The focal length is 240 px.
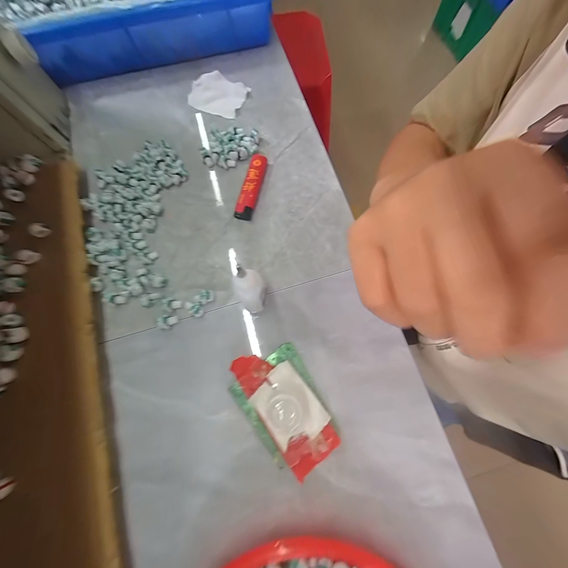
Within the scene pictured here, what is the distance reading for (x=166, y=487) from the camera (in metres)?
0.203

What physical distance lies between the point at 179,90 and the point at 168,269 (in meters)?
0.247

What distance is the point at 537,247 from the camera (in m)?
0.066

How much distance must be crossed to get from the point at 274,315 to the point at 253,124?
0.239m

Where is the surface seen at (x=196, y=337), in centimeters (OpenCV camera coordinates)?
(-8.4, 5.2, 23.5)

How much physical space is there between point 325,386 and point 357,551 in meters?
0.106

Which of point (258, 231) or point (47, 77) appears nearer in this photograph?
point (258, 231)

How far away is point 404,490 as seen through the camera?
19.7 centimetres

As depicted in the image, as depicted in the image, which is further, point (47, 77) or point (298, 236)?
point (47, 77)

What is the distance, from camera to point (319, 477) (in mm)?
203

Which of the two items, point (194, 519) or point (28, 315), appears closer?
point (194, 519)

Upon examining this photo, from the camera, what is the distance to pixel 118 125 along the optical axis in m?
0.305

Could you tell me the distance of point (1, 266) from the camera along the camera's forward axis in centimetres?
23.9

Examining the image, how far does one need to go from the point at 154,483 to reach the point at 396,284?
0.251 m

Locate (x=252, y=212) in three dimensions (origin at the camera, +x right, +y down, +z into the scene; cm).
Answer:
(-3.4, -7.7, 26.4)

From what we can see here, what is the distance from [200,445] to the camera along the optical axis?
0.212 m

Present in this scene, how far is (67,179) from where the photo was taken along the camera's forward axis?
26.8cm

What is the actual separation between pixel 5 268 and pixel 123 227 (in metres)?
0.112

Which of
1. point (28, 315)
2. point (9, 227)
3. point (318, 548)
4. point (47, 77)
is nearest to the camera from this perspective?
point (318, 548)

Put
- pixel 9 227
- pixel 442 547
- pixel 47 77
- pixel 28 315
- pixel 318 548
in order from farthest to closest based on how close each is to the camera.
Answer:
1. pixel 47 77
2. pixel 9 227
3. pixel 28 315
4. pixel 442 547
5. pixel 318 548

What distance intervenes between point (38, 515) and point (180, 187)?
31.6 centimetres

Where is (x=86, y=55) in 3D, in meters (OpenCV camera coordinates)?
(-0.241, -0.279, 0.298)

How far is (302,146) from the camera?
29.2cm
